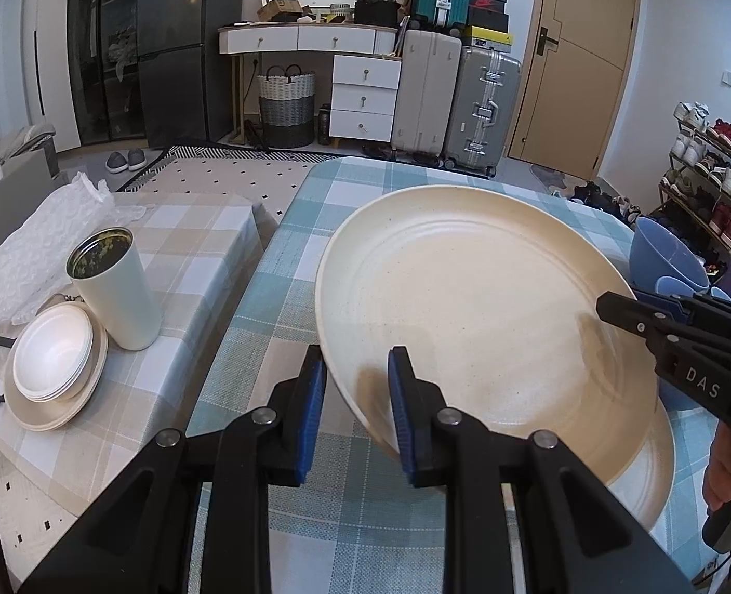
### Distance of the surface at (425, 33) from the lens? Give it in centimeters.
Roughly 141.3 cm.

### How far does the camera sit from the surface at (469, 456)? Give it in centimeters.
Estimated at 6.6 cm.

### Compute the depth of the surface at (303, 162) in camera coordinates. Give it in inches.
The depth is 75.2 in.

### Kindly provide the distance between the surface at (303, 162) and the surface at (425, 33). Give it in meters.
Estimated: 1.171 m.

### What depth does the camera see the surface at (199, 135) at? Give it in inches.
Its depth is about 75.0 in.

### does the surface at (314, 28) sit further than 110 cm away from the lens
Yes

